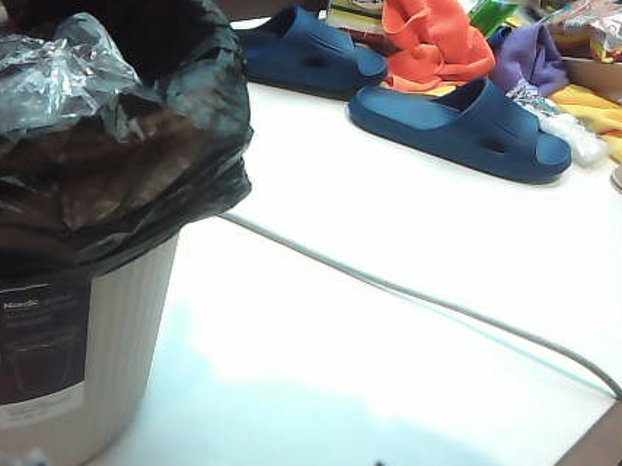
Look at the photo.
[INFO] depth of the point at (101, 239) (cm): 23.0
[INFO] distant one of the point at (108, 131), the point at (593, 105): point at (593, 105)
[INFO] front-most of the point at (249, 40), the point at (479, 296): point at (479, 296)
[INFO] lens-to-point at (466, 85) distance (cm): 85.9
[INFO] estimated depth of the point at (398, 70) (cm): 94.0
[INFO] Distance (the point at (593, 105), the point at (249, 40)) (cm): 49.5
